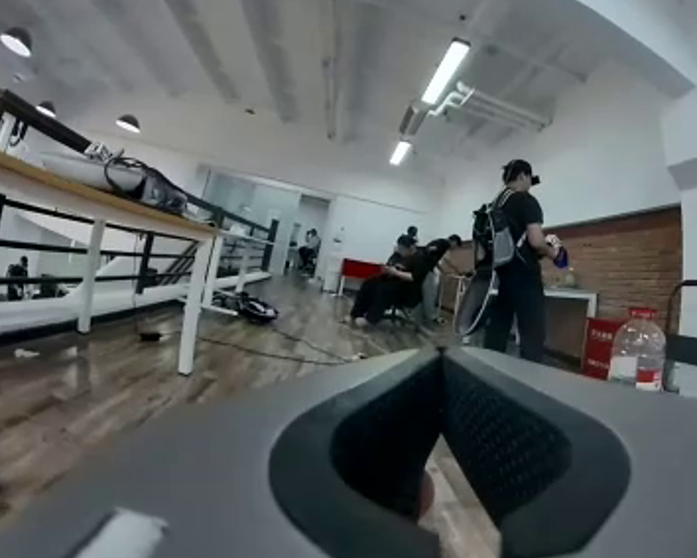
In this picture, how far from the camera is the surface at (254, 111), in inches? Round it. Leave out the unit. 648
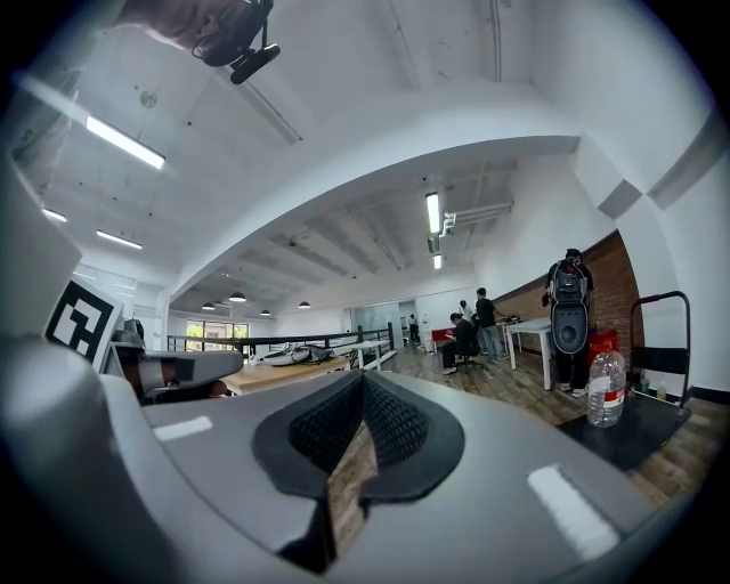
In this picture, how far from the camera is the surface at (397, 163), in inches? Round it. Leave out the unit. 132
